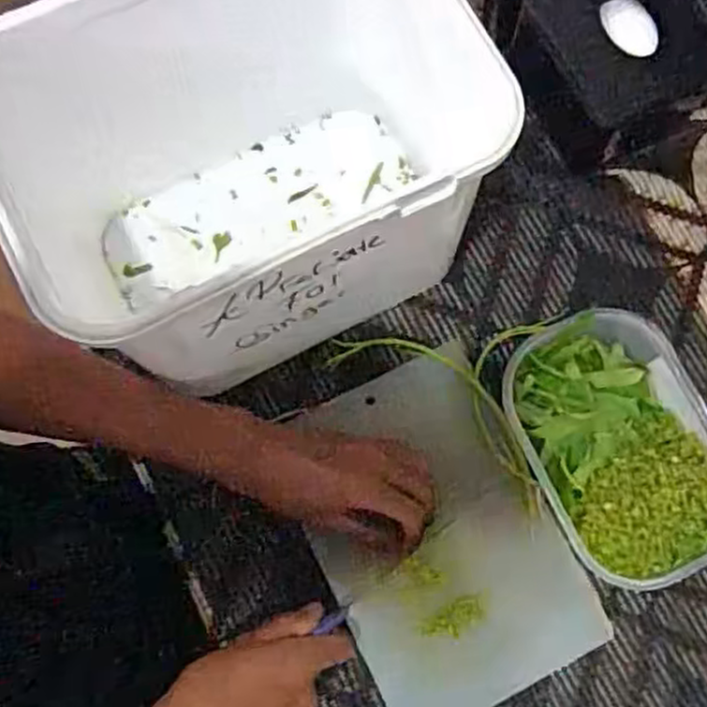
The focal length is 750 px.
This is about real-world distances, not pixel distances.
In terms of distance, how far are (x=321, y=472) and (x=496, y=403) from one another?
147mm

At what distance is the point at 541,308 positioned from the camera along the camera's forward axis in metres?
0.589

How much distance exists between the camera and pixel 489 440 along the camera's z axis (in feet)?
1.800

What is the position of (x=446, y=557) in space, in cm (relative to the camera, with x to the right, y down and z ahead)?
(7.0, 14.9, 52.7)

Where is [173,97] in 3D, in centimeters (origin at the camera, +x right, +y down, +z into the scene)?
(-12.2, -17.7, 54.4)

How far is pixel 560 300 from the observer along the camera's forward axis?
591 millimetres

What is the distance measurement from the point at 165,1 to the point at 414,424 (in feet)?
1.043

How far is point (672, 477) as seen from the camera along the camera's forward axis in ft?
1.633

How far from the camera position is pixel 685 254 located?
0.602 metres

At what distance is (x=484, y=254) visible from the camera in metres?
0.601

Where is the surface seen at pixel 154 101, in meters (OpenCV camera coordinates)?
(-0.133, -0.172, 0.539)

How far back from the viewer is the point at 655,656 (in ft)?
1.696

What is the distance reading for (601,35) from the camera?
1.934ft

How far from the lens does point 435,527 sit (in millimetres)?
529

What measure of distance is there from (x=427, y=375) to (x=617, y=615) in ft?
0.742

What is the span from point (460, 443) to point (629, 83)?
325 mm

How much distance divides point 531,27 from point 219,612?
0.506 m
